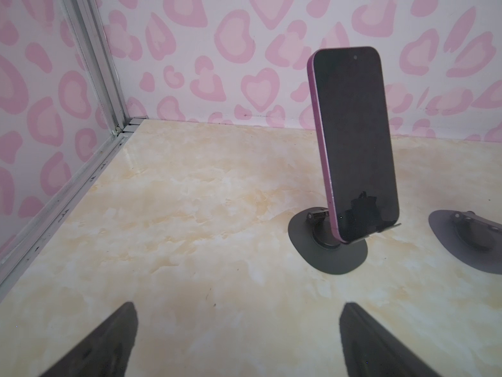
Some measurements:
Report the horizontal and vertical correction that brings the gripper in line with the purple-edged phone at pixel 354,142. Measure in mm.
Right 99 mm; up 42 mm.
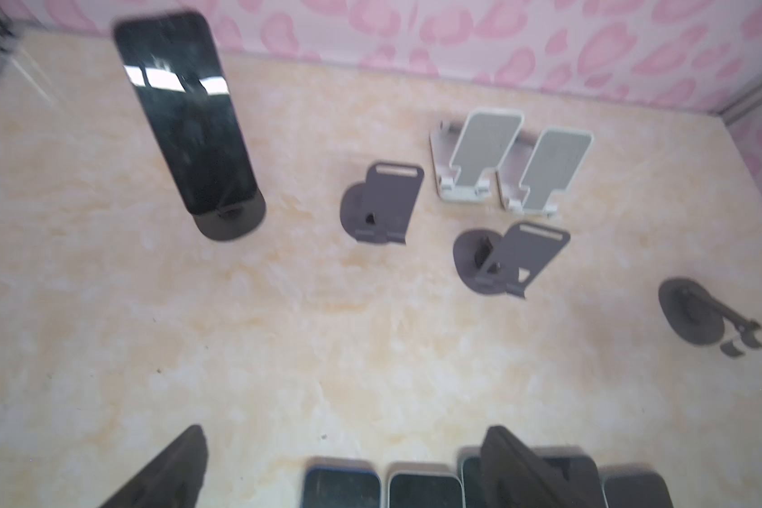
Report the horizontal and vertical correction that brings the gripper in line with the black phone at pixel 184,118. Measure in mm.
Left 132 mm; up 80 mm.
